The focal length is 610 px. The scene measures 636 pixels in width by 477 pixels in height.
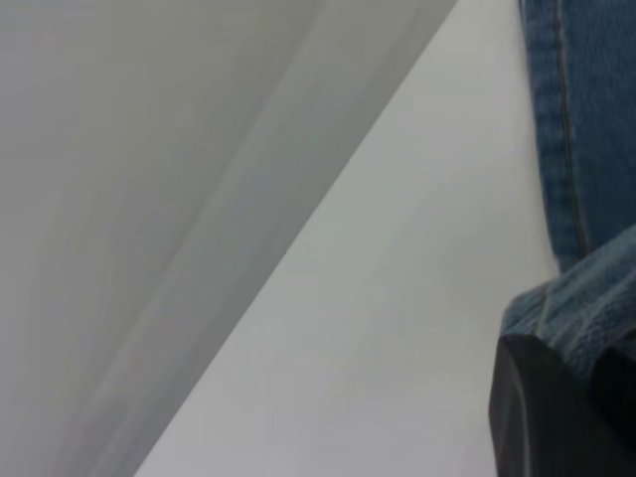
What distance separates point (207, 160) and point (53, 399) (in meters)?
0.24

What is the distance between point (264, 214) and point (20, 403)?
0.27m

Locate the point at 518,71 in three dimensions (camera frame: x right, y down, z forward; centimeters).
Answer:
(10.2, -9.2, 32.3)

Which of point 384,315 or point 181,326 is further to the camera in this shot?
point 181,326

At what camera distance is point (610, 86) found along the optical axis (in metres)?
0.29

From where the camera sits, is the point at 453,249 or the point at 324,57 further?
the point at 324,57

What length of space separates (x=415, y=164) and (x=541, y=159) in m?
0.07

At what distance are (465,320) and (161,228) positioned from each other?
25.1 cm

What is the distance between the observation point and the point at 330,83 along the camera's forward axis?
0.40m

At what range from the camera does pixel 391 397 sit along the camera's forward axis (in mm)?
323

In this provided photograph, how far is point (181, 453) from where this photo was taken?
1.312 feet

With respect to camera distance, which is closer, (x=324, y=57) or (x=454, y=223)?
(x=454, y=223)

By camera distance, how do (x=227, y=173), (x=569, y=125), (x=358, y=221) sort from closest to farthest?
(x=569, y=125) < (x=358, y=221) < (x=227, y=173)

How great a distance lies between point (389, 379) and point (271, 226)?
0.454 ft

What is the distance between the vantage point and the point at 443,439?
301 millimetres

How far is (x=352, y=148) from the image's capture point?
1.254 feet

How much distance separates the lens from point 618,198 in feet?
0.91

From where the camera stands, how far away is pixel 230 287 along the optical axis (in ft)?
1.39

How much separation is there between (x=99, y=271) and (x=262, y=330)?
163mm

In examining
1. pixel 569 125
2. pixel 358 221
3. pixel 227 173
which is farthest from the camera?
pixel 227 173

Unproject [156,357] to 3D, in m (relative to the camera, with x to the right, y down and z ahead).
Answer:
(-0.119, 0.079, 0.434)

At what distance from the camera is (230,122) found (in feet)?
1.40

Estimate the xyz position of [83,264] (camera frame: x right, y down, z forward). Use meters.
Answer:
(-0.183, 0.015, 0.466)
